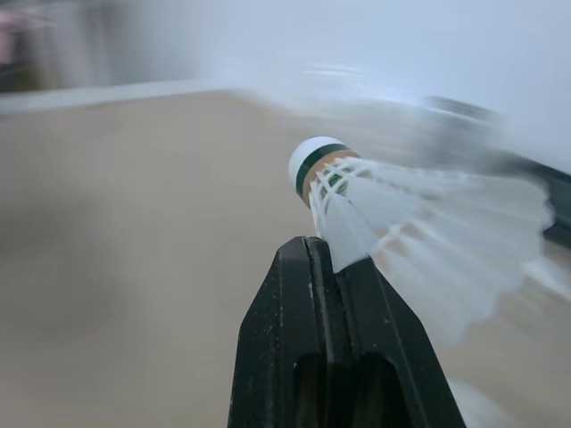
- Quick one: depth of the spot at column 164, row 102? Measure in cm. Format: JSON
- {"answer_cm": 78.9}
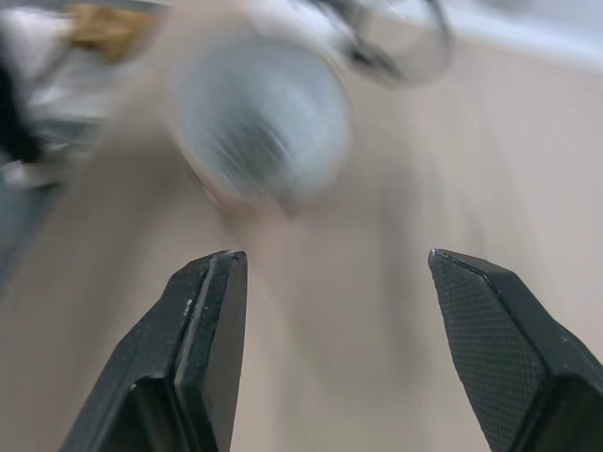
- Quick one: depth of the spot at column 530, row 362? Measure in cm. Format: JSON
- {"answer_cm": 6.1}
